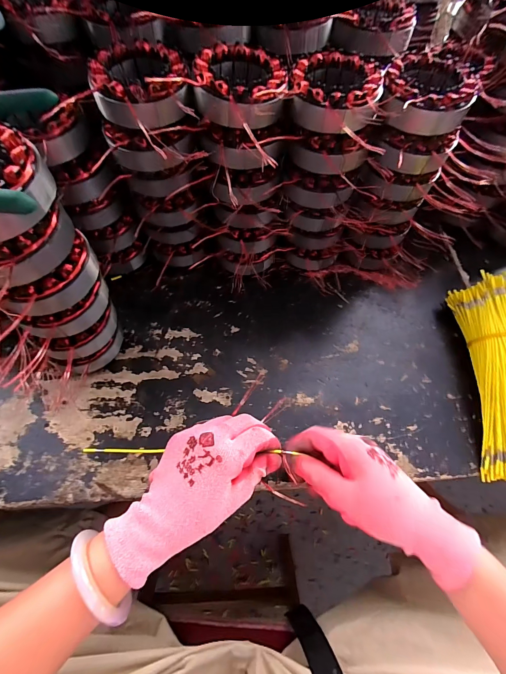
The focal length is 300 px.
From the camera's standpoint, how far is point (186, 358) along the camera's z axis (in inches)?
15.08

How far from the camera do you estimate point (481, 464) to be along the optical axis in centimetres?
34.2

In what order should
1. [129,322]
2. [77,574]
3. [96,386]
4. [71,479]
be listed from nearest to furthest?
1. [77,574]
2. [71,479]
3. [96,386]
4. [129,322]

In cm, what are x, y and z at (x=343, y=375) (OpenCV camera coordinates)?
(11.6, 5.0, 38.6)

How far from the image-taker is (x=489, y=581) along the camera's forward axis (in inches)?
8.37

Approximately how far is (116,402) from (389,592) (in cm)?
48.0

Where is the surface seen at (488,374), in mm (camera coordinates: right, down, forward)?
(283, 45, 362)

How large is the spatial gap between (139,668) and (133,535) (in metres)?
0.209

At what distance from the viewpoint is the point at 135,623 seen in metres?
0.381

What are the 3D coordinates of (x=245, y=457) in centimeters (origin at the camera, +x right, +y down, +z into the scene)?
(-0.6, 10.0, 24.8)

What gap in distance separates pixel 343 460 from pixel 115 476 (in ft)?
0.761

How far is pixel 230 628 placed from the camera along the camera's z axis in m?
0.420

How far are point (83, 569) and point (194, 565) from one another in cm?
67.1

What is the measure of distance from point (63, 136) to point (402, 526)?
17.57 inches

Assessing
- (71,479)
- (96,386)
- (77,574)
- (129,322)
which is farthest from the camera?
(129,322)

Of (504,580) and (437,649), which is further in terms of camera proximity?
(437,649)

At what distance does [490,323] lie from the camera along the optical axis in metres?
0.375

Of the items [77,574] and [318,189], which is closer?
[77,574]

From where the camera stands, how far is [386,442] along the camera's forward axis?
0.349 meters

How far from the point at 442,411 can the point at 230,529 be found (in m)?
0.651

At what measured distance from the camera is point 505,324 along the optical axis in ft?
1.216

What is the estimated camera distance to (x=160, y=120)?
274mm
